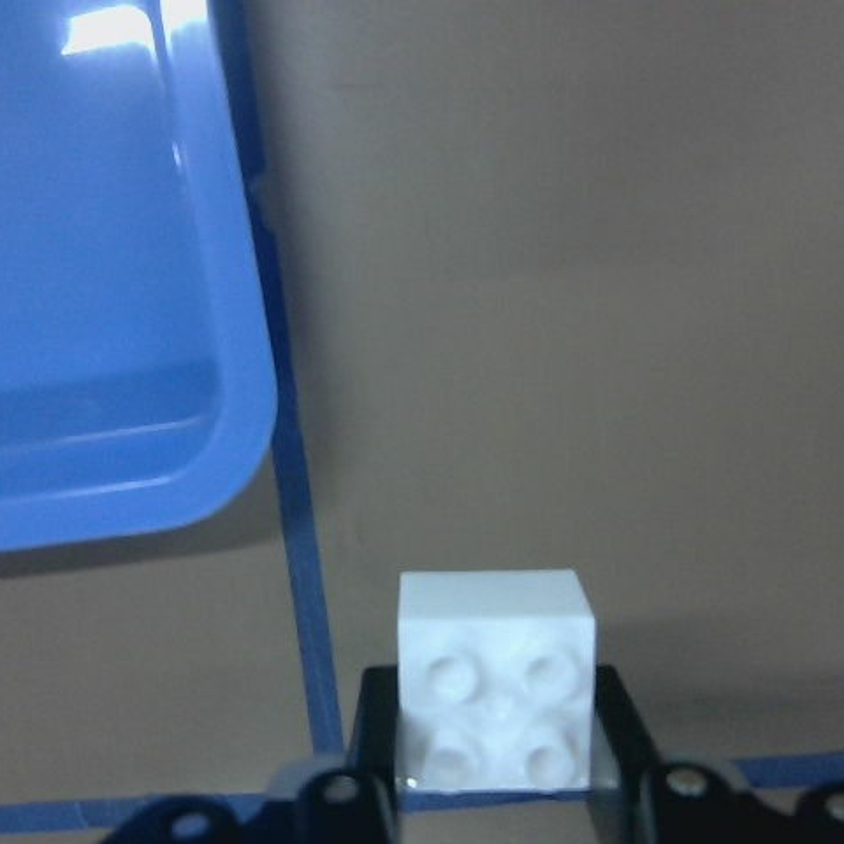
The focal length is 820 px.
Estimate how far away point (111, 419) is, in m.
0.243
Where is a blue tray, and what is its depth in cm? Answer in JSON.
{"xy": [67, 368], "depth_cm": 24.3}
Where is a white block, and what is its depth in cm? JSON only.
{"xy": [493, 642], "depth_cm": 13.2}
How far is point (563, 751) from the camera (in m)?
0.133
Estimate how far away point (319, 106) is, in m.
0.229
